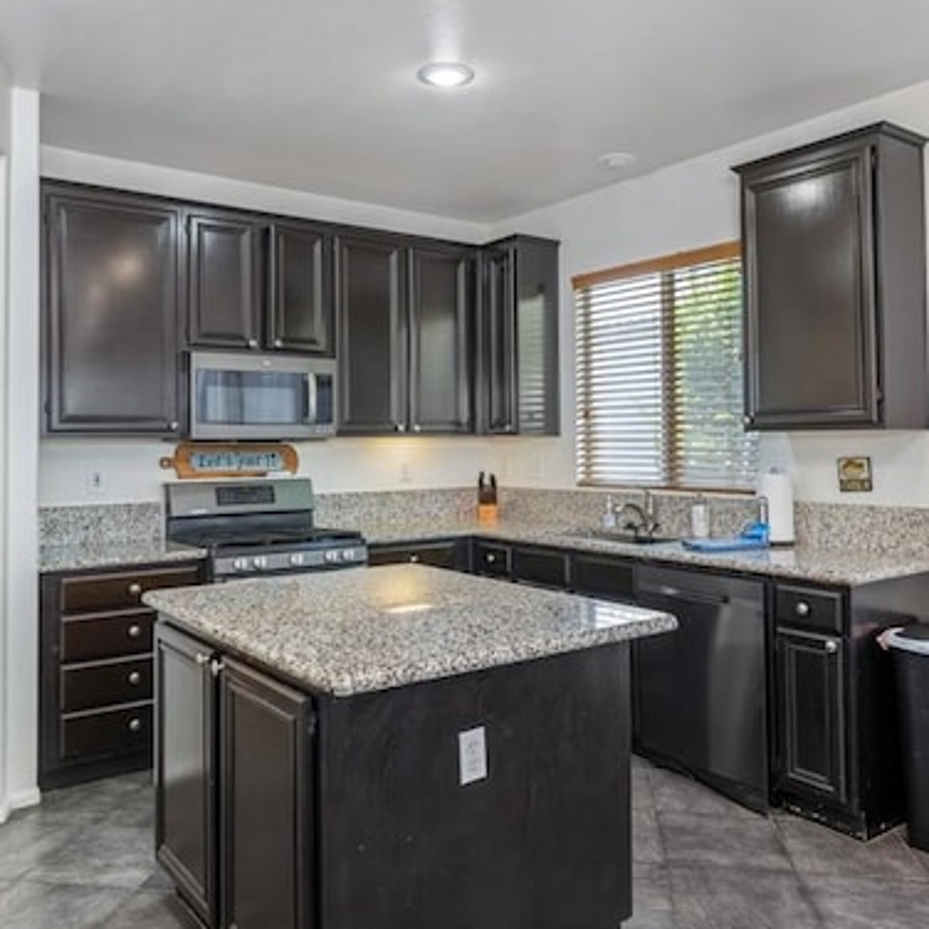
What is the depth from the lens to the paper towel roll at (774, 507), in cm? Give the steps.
Edge pixels: (773, 468), (781, 545)
Real size across the view ≈ 31.9 cm
Size in the image = √((781 - 773)² + (545 - 468)²) = 77 px
Focal length ≈ 890 px
Distance from the camera = focal length × real size / size in the image = 890 × 31.9 / 77 = 368.7 cm
